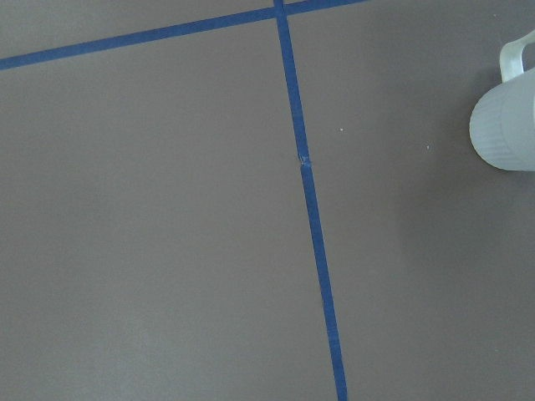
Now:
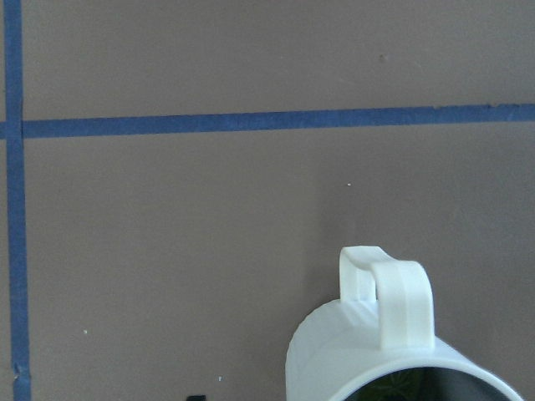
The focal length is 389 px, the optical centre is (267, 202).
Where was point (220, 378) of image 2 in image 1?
[428, 146]
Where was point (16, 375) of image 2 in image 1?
[302, 162]
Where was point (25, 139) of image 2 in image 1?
[287, 16]
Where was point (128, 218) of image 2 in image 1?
[358, 55]
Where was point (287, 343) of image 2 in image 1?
[466, 119]
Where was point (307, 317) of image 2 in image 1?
[477, 101]
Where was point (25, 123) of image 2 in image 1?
[286, 5]
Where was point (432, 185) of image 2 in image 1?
out of view
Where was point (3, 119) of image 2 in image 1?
[273, 5]
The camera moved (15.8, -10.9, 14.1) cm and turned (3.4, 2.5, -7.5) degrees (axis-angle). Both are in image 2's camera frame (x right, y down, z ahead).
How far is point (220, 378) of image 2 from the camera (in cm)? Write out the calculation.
In image 1: (428, 146)
Lens distortion: small
Without the rotation = (428, 146) rotated by (-3.4, -2.5, 7.5) degrees = (412, 190)
Shift in x = 412 - 220 = 192 px
Pixels from centre = 412 - 267 = 145 px
Depth = (focal length · move right - pixels from centre · move ahead) / shift = (389 · 15.8 - 145 · 14.1) / 192 = (6146.2 - 2044.5) / 192 = 4101.7 / 192 = 21.4 cm
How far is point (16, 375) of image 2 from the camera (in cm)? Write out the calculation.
In image 1: (302, 162)
Lens distortion: small
Without the rotation = (302, 162) rotated by (-3.4, -2.5, 7.5) degrees = (288, 189)
Shift in x = 288 - 16 = 272 px
Pixels from centre = 288 - 267 = 21 px
Depth = (focal length · move right - pixels from centre · move ahead) / shift = (389 · 15.8 - 21 · 14.1) / 272 = (6146.2 - 296.1) / 272 = 5850.1 / 272 = 21.5 cm
